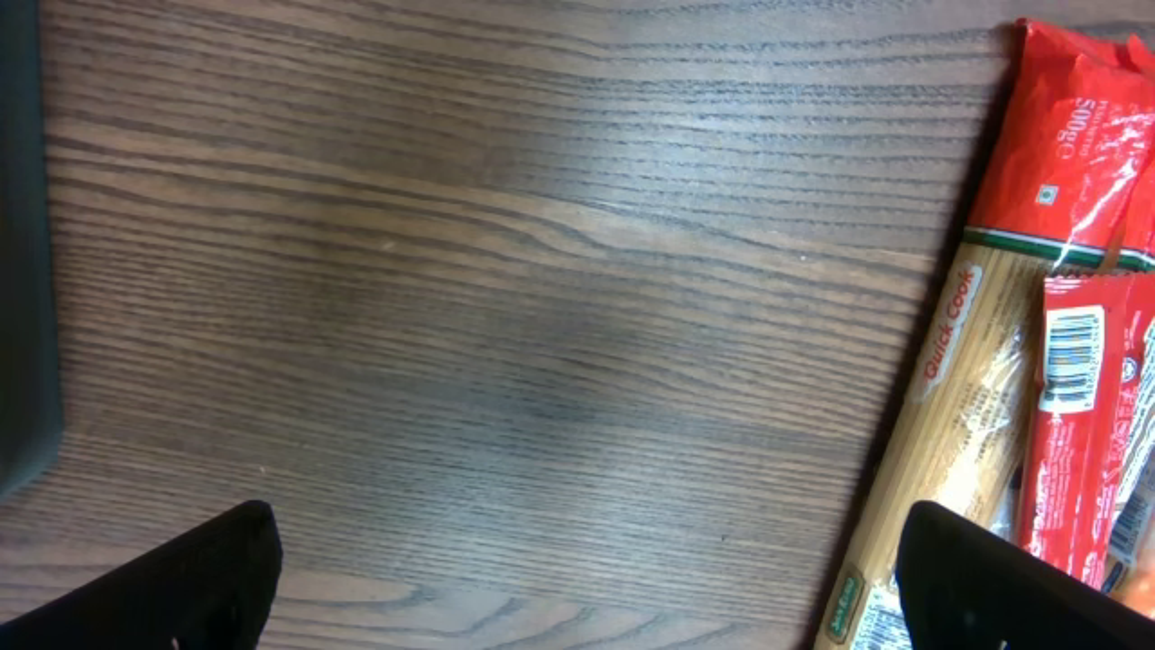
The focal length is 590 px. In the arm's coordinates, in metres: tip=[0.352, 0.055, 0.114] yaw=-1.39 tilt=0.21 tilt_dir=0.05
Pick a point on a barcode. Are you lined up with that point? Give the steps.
Barcode: at (1072, 349)
Going straight down, the gripper lands at: (567, 338)
Error right in the picture ≈ 0.151 m
Error up in the picture ≈ 0.009 m
Picture right, in the arm's axes = (cos(yaw), sin(yaw)) = (cos(-1.39), sin(-1.39)) = (0.180, -0.984)
Picture up, in the arm's axes = (-sin(yaw), cos(yaw)) = (0.984, 0.180)
Move = error right · picture right + error up · picture up = 0.151 · (0.180, -0.984) + 0.009 · (0.984, 0.180) = (0.036, -0.147) m
Goal = tip + move = (0.352, 0.055) + (0.036, -0.147) = (0.388, -0.092) m
Distance to move = √(0.036² + (-0.147)²) = 0.151 m
Lined up (within 0.02 m)? 0.151 ≥ 0.02, so no
